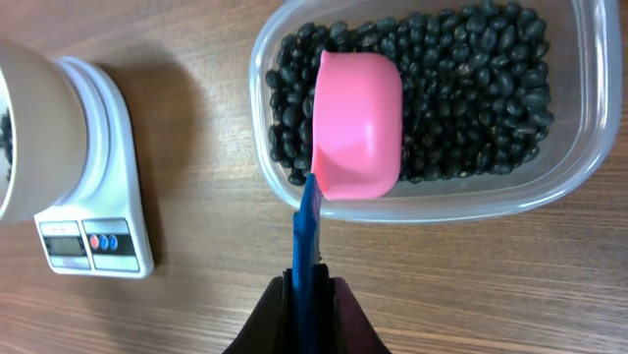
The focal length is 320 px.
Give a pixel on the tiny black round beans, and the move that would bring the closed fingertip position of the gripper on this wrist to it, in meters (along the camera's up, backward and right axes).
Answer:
(461, 98), offset (0.079, -0.084, 0.086)

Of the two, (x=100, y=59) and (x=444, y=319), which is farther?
(x=100, y=59)

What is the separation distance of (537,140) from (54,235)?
43.9 centimetres

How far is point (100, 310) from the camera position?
1.176 feet

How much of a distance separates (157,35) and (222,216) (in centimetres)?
17.4

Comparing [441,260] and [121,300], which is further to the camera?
[121,300]

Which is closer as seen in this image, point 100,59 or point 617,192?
point 617,192

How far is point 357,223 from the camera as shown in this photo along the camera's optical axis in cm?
23.6

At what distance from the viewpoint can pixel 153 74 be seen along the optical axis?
293 mm

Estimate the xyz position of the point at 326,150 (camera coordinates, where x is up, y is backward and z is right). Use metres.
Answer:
(0.011, -0.136, 0.007)

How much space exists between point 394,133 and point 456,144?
0.058 metres

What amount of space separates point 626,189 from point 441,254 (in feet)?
0.350

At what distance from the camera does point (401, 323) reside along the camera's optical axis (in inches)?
9.10

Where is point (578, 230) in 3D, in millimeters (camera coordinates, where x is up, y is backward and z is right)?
(-32, -186, 158)

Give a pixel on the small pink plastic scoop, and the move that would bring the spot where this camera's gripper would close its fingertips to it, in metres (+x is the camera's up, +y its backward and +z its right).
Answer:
(358, 123), offset (0.057, -0.040, 0.020)

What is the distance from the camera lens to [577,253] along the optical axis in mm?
188

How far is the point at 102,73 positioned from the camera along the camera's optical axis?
0.971 feet

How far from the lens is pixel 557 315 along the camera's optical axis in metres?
0.194

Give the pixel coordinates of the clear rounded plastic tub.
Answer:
[581,147]

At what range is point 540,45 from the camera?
15.1cm
